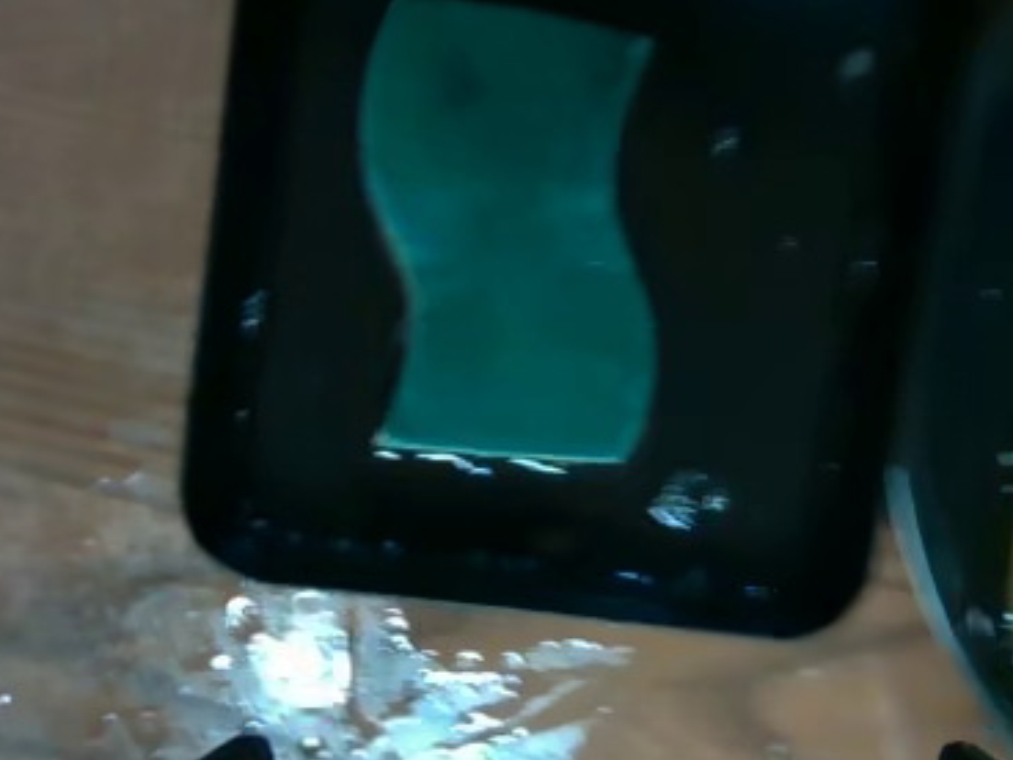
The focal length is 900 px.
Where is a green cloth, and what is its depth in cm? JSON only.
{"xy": [510, 238], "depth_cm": 25.0}
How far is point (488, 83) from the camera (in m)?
0.24
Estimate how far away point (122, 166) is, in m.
0.24
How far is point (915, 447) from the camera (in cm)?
28.0
